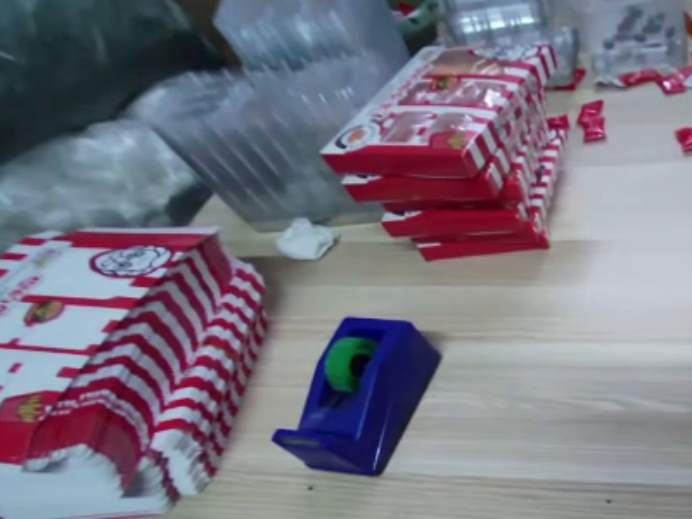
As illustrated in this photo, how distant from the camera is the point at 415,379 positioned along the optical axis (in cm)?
45.6

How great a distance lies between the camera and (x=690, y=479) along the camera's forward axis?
296 millimetres

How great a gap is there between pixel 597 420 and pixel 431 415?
140mm

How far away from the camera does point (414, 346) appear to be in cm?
46.0

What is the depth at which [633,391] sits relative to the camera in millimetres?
379

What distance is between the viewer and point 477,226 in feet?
1.766

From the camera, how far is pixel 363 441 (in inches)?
16.02

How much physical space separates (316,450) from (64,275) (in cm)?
26.7

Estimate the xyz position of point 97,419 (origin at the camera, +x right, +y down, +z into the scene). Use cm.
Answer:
(-16.0, 14.4, 44.4)

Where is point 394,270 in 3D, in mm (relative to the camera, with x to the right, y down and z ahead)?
(42, 10, 628)

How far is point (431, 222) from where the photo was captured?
21.86 inches

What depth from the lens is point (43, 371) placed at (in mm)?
467

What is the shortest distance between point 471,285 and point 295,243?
20.9 cm

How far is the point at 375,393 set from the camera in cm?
42.5

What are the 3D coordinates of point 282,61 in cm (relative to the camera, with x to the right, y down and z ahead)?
(-4.2, -24.3, 73.1)
